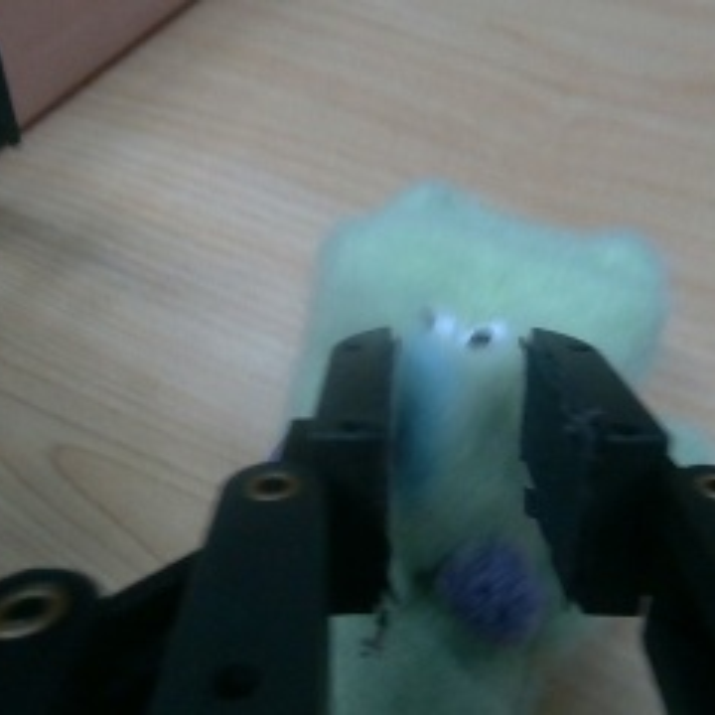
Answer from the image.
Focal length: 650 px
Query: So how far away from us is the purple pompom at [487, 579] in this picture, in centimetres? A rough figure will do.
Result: 9
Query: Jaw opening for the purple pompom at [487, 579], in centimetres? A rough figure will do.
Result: 1
